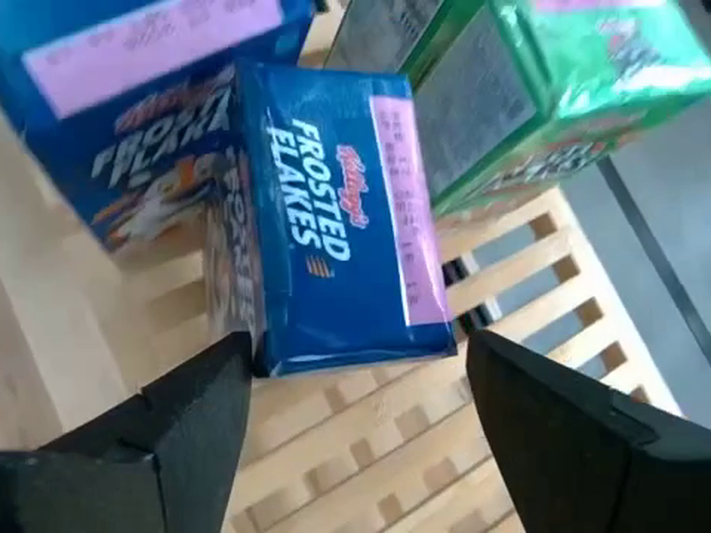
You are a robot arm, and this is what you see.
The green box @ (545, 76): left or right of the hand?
Right, as far as I can tell.
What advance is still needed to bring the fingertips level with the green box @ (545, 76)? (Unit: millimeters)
44 millimeters or so.
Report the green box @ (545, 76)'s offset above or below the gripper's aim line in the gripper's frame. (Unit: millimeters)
Go 58 millimeters up.
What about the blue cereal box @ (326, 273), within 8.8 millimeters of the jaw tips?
No
